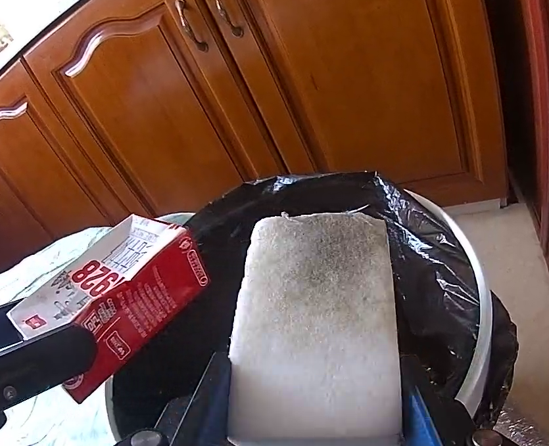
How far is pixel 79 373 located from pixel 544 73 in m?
0.637

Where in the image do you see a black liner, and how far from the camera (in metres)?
(436, 228), 0.186 metres

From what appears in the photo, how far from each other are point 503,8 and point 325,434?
72.9 centimetres

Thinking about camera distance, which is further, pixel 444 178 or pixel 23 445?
pixel 444 178

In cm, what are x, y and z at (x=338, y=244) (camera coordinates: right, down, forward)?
(2.1, 0.7, 13.2)

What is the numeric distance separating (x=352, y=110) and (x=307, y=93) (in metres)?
0.089

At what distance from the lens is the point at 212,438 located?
8.6 cm

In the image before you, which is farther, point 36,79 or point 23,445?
point 36,79

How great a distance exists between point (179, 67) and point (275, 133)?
0.231 metres

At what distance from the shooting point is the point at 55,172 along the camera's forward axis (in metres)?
0.981

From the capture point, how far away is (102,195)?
1009 millimetres

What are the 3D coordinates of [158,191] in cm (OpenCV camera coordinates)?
(-28.2, -7.9, 96.1)

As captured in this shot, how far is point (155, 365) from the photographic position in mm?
223

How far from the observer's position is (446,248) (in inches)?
7.00

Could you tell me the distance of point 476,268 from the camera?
15.8 centimetres

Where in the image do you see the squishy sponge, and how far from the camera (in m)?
[321, 327], 0.112 m

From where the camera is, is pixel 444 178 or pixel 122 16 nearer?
pixel 122 16

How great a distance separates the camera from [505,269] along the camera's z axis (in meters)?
0.709

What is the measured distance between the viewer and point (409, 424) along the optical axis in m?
0.088

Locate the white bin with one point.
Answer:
(475, 360)
